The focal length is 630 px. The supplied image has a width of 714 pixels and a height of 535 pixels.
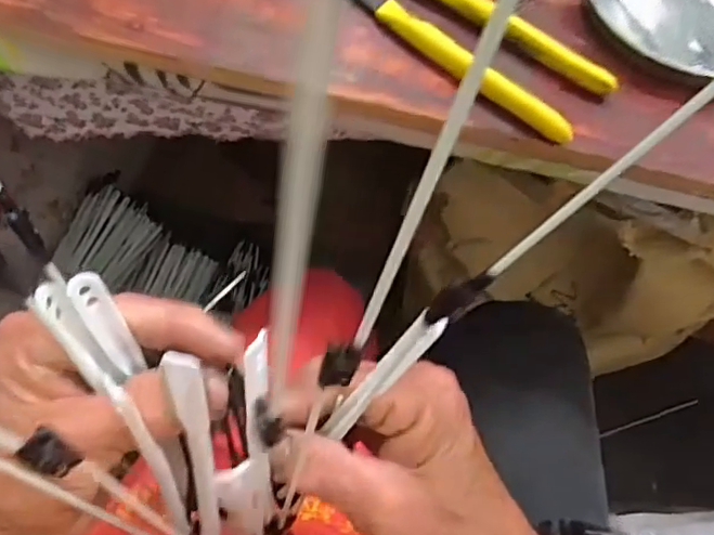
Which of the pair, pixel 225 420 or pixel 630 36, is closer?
pixel 225 420

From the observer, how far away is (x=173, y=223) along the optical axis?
3.793 ft

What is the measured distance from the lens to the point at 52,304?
0.692 ft

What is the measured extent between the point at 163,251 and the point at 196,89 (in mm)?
632

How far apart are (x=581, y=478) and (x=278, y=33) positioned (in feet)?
1.268

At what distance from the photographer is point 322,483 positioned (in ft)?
0.809

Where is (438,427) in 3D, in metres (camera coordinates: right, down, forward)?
(0.031, 0.063, 0.254)

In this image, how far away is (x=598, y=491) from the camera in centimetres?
49.3

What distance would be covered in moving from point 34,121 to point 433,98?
418 millimetres

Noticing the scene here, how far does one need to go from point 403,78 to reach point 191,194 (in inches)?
33.14

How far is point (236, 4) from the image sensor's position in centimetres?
38.7

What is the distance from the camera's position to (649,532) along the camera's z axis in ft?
1.964

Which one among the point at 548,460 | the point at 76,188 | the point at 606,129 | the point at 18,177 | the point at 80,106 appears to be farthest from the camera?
the point at 76,188

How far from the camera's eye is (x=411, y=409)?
254 millimetres

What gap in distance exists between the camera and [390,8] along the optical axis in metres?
0.373

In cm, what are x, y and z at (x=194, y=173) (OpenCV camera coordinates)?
(-29.8, -17.1, 113.2)

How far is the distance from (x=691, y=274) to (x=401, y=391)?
63.5cm

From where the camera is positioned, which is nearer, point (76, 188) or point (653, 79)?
point (653, 79)

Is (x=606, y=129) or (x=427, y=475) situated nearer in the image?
(x=427, y=475)

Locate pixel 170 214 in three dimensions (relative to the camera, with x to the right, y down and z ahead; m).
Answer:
(-0.345, -0.097, 1.145)

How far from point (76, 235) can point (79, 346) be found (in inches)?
31.52

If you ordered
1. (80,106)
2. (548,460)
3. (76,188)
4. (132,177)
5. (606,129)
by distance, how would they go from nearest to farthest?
(606,129) → (548,460) → (80,106) → (76,188) → (132,177)

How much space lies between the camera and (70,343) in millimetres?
220
